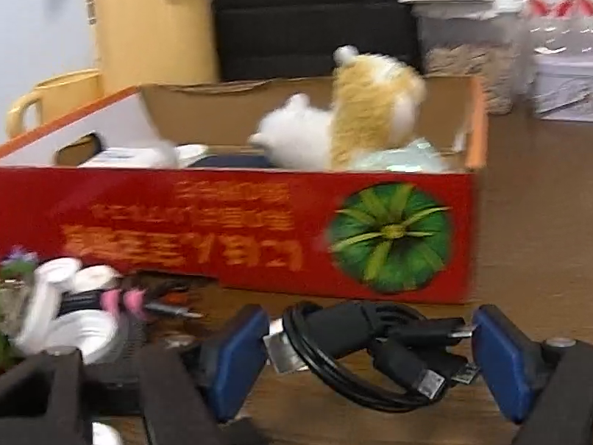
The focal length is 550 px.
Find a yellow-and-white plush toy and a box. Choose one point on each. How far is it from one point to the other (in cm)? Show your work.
Yellow-and-white plush toy: at (380, 92), depth ≈ 33.6 cm
Box: at (286, 232), depth ≈ 26.3 cm
Offset across the image ≈ 9.3 cm
Depth offset = 33.6 - 26.3 = 7.3 cm
Straight-line distance = √(offset across the image² + depth offset²) = √(9.3² + 7.3²) = 11.8 cm
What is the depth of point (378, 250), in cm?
25.9
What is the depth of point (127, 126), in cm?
47.6
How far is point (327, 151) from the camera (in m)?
0.38
